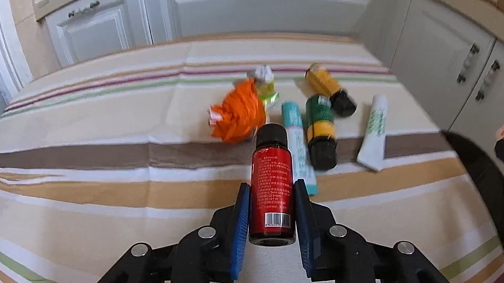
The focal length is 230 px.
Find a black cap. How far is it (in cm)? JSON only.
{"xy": [272, 136], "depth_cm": 13.4}
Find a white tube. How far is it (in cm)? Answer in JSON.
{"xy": [372, 133], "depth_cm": 19.2}
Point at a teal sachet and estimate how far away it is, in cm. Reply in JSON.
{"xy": [300, 144], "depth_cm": 17.7}
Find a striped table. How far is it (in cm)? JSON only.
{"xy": [84, 181], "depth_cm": 14.6}
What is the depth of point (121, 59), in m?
0.302
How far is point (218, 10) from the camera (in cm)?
56.4
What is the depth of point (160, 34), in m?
0.575
